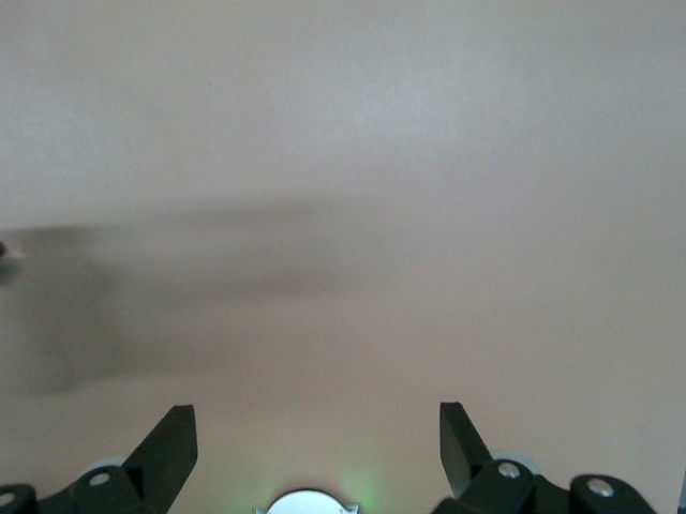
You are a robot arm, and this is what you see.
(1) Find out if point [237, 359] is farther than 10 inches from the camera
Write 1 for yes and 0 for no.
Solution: 1
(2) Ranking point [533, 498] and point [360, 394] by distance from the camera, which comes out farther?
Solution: Point [360, 394] is farther.
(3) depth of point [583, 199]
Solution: Approximately 23.8 inches.
